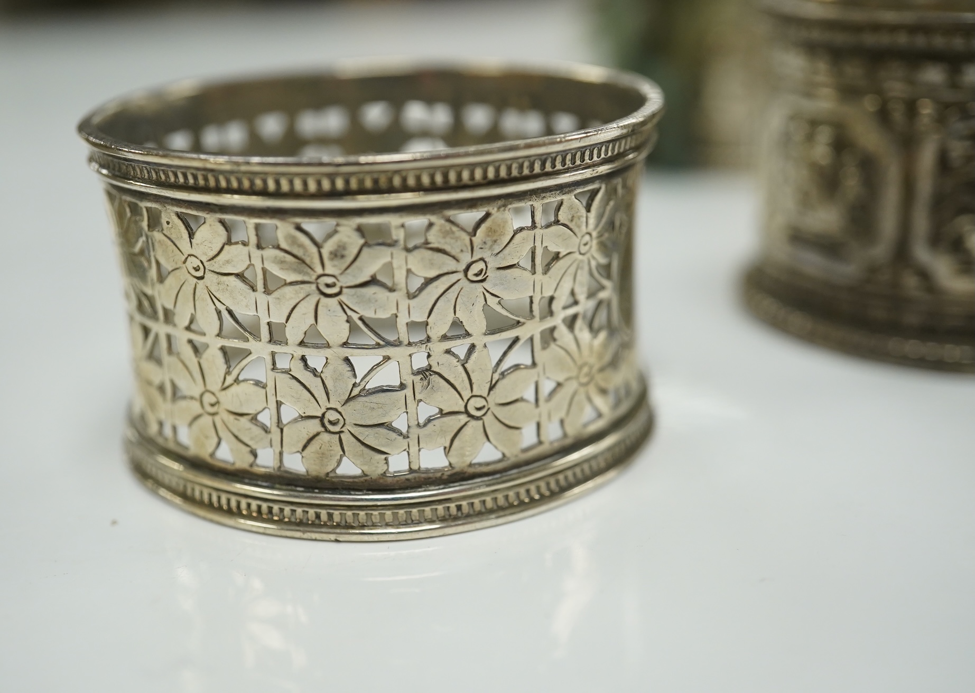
Is the breadth of the embossed silver napkin ring at [379, 293] smaller than 2cm? Reply YES or NO. NO.
Between the embossed silver napkin ring at [379, 293] and the beaded rim at [380, 168], how far is it? Around 1.0cm.
What's the camera depth reading for the beaded rim at [380, 168]? Around 12.0cm.
